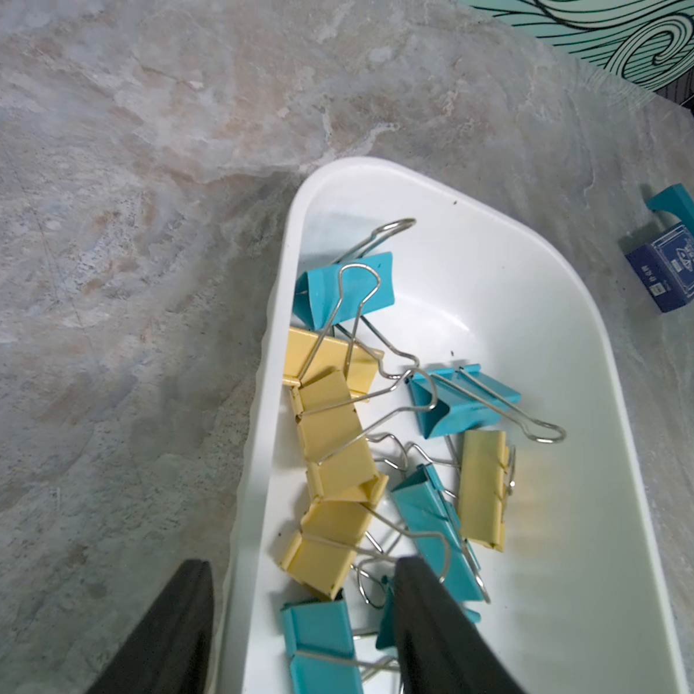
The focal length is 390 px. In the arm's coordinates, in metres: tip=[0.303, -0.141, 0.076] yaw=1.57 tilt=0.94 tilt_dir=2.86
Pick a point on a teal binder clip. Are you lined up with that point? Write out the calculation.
Teal binder clip: at (316, 621)
Where the gripper would land, going straight down: (241, 565)
Offset right in the picture ≈ 0.026 m
Offset up in the picture ≈ -0.017 m
Picture right, in the arm's axes = (cos(yaw), sin(yaw)) = (cos(1.57), sin(1.57)) = (0.001, 1.000)
Picture up, in the arm's axes = (-sin(yaw), cos(yaw)) = (-1.000, 0.001)
Move = offset right * picture right + offset up * picture up = 0.026 * (0.001, 1.000) + (-0.017) * (-1.000, 0.001) = (0.017, 0.026) m
Target = tip + move = (0.303, -0.141) + (0.017, 0.026) = (0.320, -0.115) m
Length of the move = sqrt(0.017^2 + 0.026^2) = 0.031 m
Lined up (within 0.02 m)? 0.031 >= 0.02, so no
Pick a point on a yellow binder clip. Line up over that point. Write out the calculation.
Yellow binder clip: at (342, 476)
Where the gripper would land, going straight down: (241, 565)
Offset right in the picture ≈ 0.034 m
Offset up in the picture ≈ 0.030 m
Picture right, in the arm's axes = (cos(yaw), sin(yaw)) = (cos(1.57), sin(1.57)) = (0.001, 1.000)
Picture up, in the arm's axes = (-sin(yaw), cos(yaw)) = (-1.000, 0.001)
Move = offset right * picture right + offset up * picture up = 0.034 * (0.001, 1.000) + 0.030 * (-1.000, 0.001) = (-0.030, 0.034) m
Target = tip + move = (0.303, -0.141) + (-0.030, 0.034) = (0.273, -0.107) m
Length of the move = sqrt((-0.030)^2 + 0.034^2) = 0.045 m
Lined up before moving (within 0.02 m)? 0.045 >= 0.02, so no
